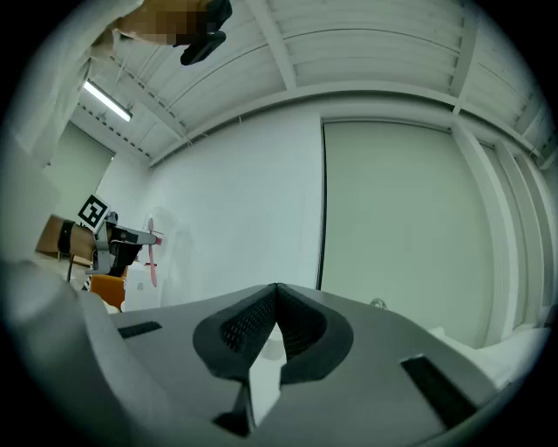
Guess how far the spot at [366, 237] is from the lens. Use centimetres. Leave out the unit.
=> 71.9
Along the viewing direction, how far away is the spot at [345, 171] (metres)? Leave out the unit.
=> 0.914
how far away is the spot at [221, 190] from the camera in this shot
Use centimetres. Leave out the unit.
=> 105.9
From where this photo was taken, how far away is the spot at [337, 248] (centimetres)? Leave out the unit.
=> 75.2
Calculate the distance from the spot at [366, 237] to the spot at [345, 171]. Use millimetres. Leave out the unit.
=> 523
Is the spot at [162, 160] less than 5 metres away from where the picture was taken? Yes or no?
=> Yes
